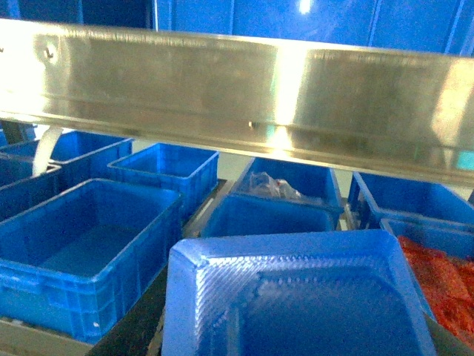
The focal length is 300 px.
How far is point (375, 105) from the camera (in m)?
0.241
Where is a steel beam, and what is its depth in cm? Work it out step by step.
Pixel: (238, 96)
Endpoints: (231, 152), (244, 37)
Size in pixels = √((244 - 231)² + (152 - 37)²) = 116 px
Real size ≈ 9.9 cm
Distance from the camera = focal length · real size / size in pixels = 300 · 9.9 / 116 = 25.6 cm
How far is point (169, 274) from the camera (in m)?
0.070
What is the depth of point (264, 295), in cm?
6.5
